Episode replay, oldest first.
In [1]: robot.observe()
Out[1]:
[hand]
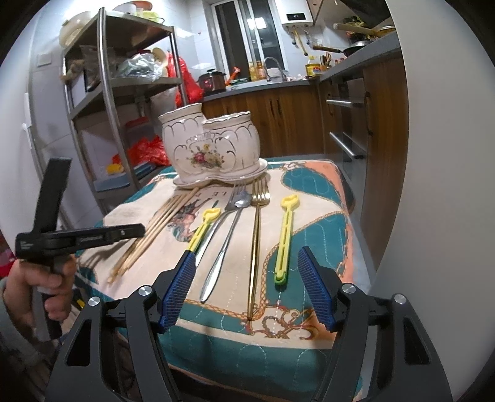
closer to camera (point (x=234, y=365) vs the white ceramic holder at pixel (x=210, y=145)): Point (x=234, y=365)
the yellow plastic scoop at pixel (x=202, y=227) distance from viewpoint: 0.22 metres
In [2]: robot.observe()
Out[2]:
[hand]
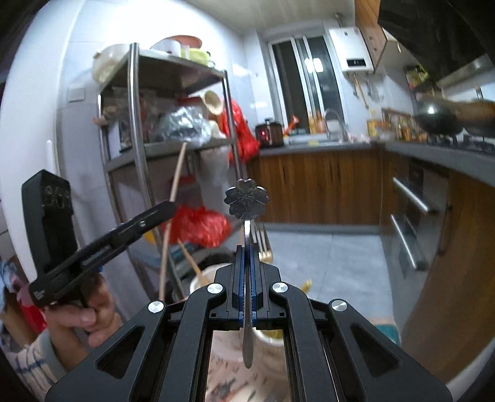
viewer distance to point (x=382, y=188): 1.22 metres
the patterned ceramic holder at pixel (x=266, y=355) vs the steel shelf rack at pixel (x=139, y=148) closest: The patterned ceramic holder
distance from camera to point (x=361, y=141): 1.20 metres
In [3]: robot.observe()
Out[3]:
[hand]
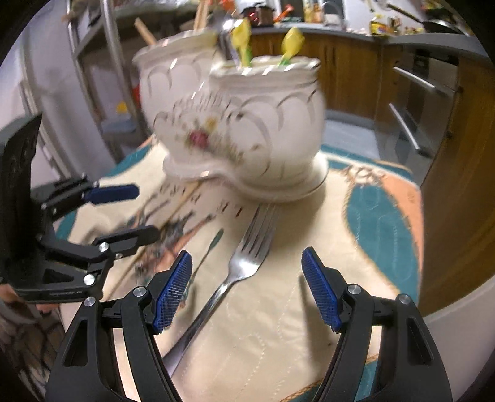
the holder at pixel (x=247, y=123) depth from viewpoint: 0.11 metres
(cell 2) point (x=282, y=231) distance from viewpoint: 1.81 metres
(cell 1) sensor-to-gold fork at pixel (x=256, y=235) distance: 0.20 metres
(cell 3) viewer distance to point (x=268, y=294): 0.12 metres
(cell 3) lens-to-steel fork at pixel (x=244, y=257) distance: 0.14 metres
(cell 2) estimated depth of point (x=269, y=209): 1.80 metres
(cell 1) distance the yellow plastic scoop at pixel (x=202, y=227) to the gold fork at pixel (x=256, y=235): 0.07 metres
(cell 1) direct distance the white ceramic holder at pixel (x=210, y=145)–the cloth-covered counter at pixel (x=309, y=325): 0.27 metres
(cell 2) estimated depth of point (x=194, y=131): 0.65 metres
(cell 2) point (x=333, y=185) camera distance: 1.43 metres
